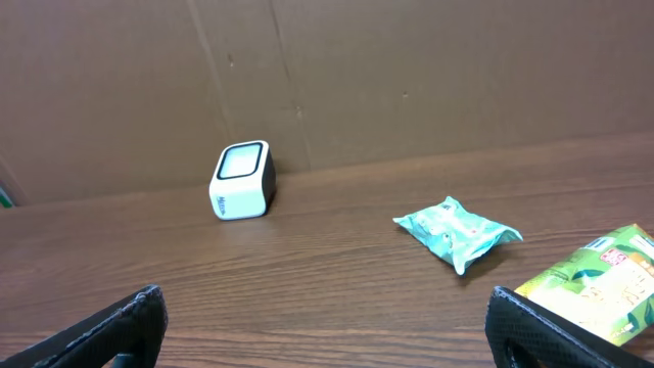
For alignment with the green carton at (599, 281), is a rightward move of the end effector required? True or false?

true

would 0.09 metres of forward travel leave the gripper short of the green carton at (599, 281)
True or false?

true

The gripper needs to line up with the teal packet at (457, 230); what side-to-side move does that take? I need it in meters.

0.143 metres to the right

How much approach distance remains between the fingertips and the teal packet at (457, 230)? I need it in meters.

0.234 metres

